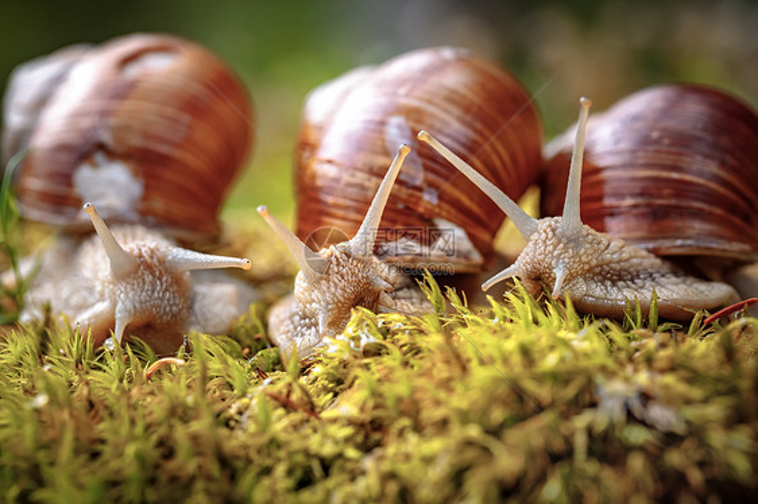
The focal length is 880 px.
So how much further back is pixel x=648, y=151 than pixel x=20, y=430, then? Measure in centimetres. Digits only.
2.4
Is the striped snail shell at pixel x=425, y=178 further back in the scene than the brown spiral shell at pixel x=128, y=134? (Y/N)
N
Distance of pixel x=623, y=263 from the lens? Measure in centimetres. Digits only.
11.3
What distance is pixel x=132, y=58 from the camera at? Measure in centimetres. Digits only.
15.0
